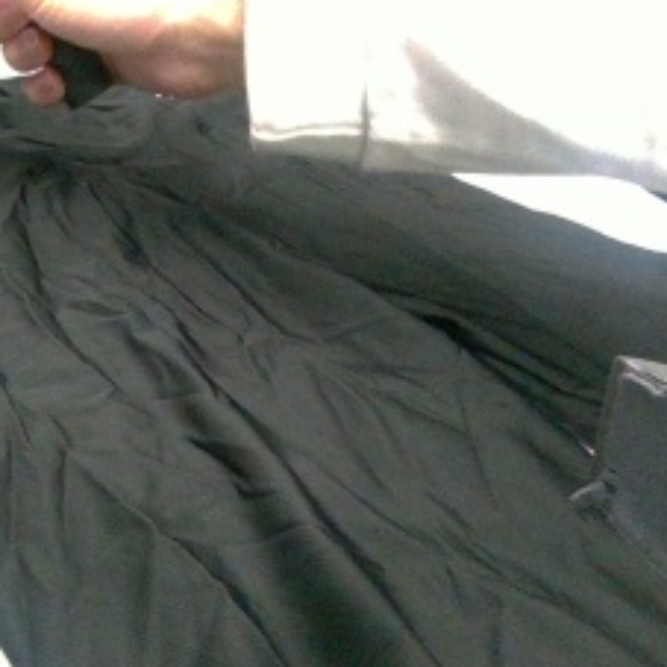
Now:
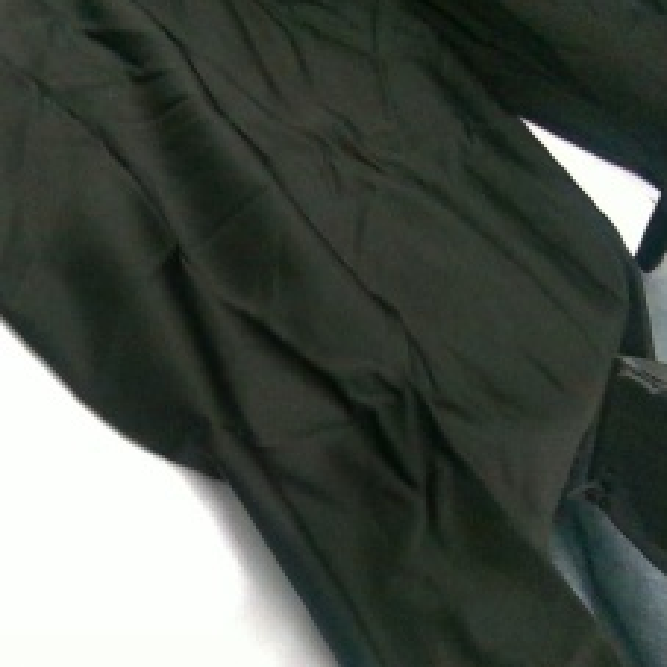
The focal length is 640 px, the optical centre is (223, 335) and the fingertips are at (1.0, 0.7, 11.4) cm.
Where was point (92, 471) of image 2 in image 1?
out of view
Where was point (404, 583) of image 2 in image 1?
out of view
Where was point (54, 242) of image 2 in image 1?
out of view
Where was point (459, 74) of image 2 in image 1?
[552, 439]
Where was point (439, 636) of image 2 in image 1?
out of view
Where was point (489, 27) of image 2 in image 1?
[570, 377]
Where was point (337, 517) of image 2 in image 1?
out of view
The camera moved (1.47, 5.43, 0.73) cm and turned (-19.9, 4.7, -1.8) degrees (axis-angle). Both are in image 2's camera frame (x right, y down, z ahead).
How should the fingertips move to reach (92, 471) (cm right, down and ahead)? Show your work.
In image 1: out of view, so can't triangulate
Depth: about 12.7 cm
Right of the camera = (x - centre x) * depth / focal length = (92 - 223) * 12.7 / 640 = -2.6 cm
Down from the camera = (y - centre y) * depth / focal length = (471 - 335) * 12.7 / 640 = 2.7 cm
From the fingertips = (right, down, depth) - fingertips = (-2.6, 2.7, 12.7) - (1.0, 0.7, 11.4) = (-3.6, 2.0, 1.3) cm
Would the fingertips close on that exact spot? no
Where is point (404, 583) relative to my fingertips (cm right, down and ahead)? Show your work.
In image 1: out of view, so can't triangulate
Depth: about 13.1 cm
Right of the camera = (x - centre x) * depth / focal length = (404 - 223) * 13.1 / 640 = 3.7 cm
Down from the camera = (y - centre y) * depth / focal length = (583 - 335) * 13.1 / 640 = 5.1 cm
From the fingertips = (right, down, depth) - fingertips = (3.7, 5.1, 13.1) - (1.0, 0.7, 11.4) = (2.7, 4.4, 1.7) cm
Would the fingertips close on that exact spot? no
